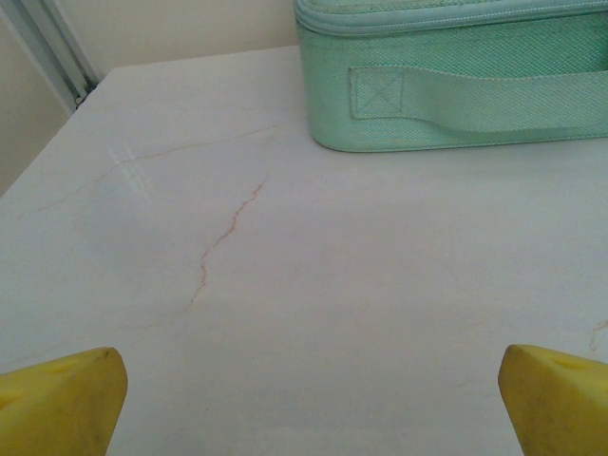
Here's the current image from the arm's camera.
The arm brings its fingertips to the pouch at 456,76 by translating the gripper 8 cm to the right, 6 cm up and 15 cm forward.
